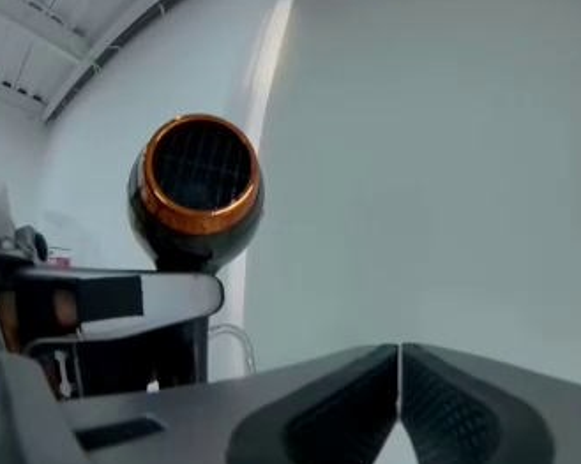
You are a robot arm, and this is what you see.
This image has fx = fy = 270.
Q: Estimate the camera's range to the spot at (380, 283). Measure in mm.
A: 661 mm.
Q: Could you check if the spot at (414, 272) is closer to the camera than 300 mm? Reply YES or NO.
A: NO.
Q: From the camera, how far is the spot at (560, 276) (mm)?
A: 405 mm.
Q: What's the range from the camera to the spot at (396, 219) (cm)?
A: 65.4 cm.
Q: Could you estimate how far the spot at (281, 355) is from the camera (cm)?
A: 80.7 cm.
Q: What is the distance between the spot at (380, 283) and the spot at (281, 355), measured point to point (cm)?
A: 38.1 cm.
